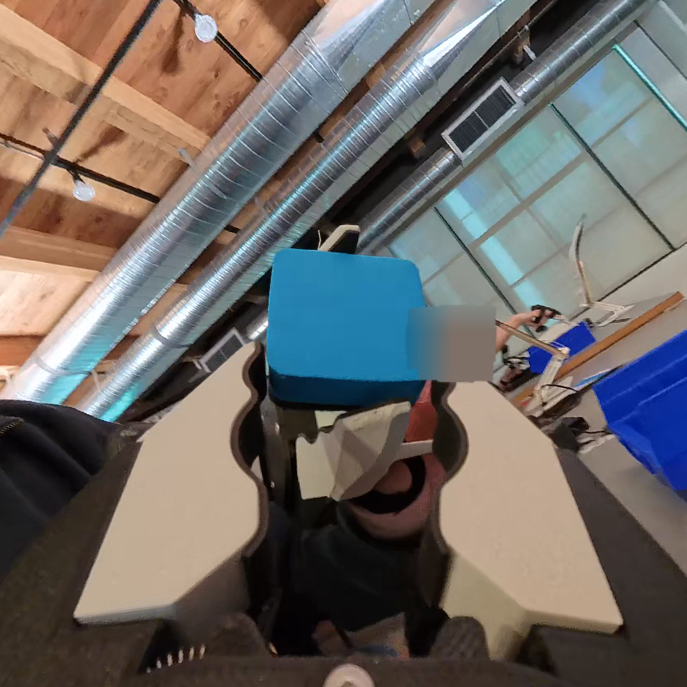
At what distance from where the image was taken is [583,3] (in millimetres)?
4505

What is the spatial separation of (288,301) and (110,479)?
75 mm

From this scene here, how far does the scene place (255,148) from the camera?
3025 millimetres

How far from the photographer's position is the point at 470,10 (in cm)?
319.4

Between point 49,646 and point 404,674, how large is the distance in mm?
46

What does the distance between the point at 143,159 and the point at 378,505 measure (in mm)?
3731

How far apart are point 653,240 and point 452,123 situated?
2.370 meters

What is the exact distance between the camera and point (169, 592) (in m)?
0.060

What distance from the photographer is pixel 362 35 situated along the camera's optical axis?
9.043 ft

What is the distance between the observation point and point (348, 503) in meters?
0.233

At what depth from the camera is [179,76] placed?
9.952 ft

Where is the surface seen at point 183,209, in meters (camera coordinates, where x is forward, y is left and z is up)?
(3.158, 1.102, 0.882)

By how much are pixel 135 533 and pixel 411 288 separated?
0.357 feet

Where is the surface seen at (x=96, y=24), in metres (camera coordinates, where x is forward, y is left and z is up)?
(2.523, 1.293, 1.627)

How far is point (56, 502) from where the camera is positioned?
0.331 metres

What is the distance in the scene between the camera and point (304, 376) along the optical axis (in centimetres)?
12.4

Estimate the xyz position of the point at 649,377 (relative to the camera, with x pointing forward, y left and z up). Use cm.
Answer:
(51.4, -35.8, -4.5)
